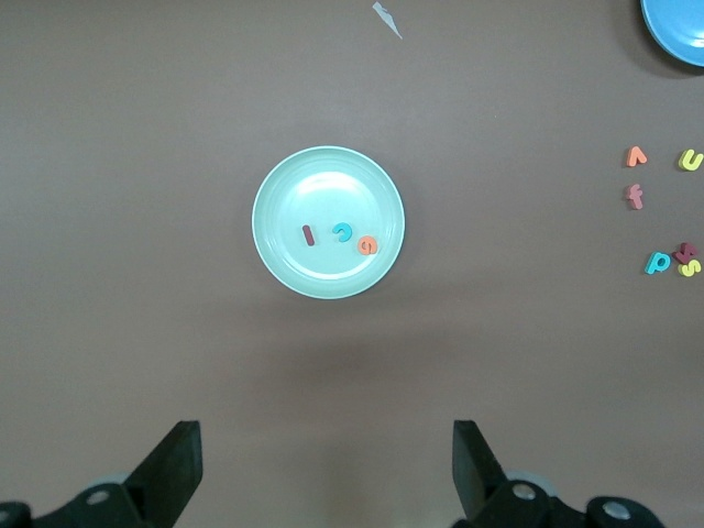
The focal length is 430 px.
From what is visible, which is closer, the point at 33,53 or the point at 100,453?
the point at 33,53

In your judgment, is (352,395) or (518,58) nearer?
(518,58)

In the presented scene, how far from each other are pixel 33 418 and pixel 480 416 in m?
0.657

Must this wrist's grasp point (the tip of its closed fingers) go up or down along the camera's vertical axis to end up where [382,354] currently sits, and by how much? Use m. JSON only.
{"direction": "down", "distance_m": 0.059}

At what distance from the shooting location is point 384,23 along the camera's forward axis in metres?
0.532

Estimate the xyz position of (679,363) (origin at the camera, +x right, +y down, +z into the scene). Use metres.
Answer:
(0.462, 0.135, 0.602)

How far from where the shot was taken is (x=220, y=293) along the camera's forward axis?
59.1 cm

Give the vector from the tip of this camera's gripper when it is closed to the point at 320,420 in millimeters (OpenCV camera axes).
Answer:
(-40, 159, 456)

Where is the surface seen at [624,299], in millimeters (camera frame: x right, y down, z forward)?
(374, 43, 588)

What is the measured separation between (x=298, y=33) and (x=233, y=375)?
46.8 centimetres

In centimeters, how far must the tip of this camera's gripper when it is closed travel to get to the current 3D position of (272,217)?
42.9

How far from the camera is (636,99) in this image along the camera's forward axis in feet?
1.787

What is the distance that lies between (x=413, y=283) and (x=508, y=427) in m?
0.259

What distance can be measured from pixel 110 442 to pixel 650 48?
3.012 feet

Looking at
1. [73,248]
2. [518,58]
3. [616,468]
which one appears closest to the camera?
[518,58]

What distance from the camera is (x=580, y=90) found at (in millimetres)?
543

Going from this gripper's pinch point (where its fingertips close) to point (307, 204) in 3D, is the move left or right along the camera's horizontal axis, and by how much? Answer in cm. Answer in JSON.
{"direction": "left", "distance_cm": 5.3}

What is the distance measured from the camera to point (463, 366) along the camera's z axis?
0.605 metres

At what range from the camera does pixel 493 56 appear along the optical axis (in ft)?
1.763

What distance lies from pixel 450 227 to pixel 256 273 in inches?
10.65

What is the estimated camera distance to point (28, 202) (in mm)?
572

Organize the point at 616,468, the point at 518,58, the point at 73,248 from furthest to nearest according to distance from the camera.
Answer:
1. the point at 616,468
2. the point at 73,248
3. the point at 518,58

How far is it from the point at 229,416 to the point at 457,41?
0.599m

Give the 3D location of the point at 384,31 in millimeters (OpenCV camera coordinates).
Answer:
(37, -299, 533)

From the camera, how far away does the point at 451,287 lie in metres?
0.587

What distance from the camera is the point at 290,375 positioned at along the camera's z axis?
2.000 ft

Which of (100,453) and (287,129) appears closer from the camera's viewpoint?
(287,129)
